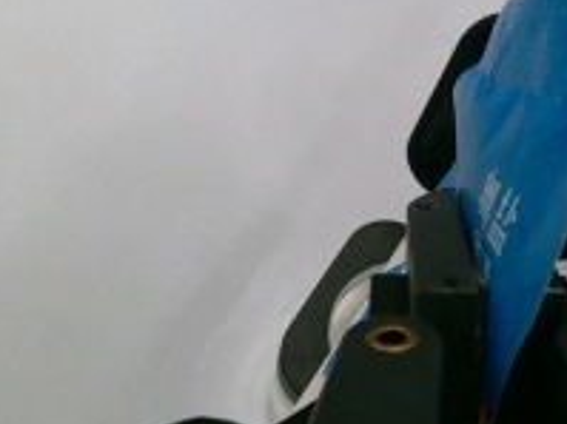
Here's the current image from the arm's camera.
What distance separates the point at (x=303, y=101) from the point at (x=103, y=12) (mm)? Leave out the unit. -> 120
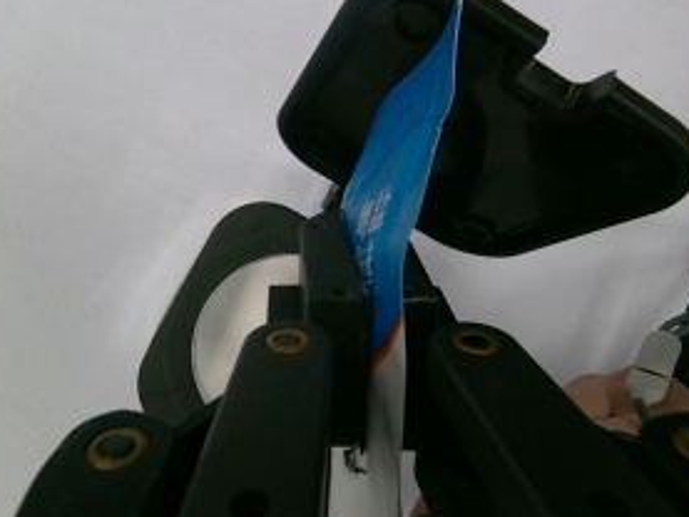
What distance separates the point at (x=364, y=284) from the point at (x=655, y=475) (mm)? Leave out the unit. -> 46
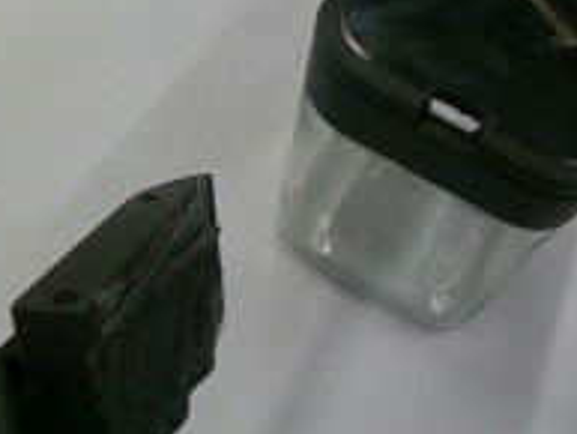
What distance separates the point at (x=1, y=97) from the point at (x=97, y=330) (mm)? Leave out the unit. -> 175
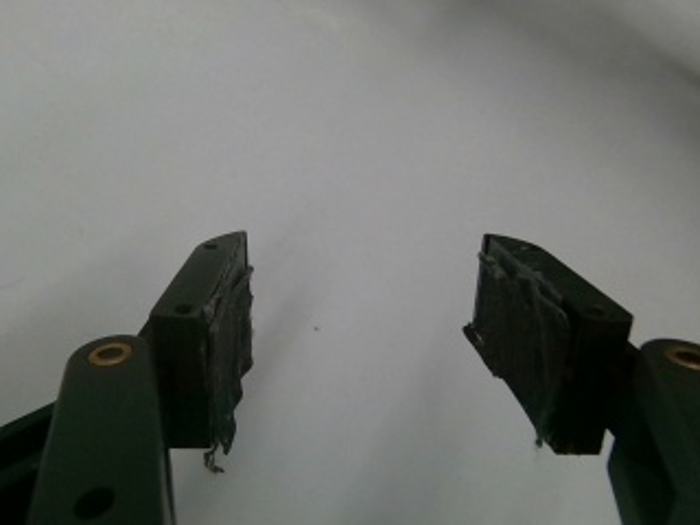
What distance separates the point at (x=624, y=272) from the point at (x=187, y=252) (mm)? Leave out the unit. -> 190
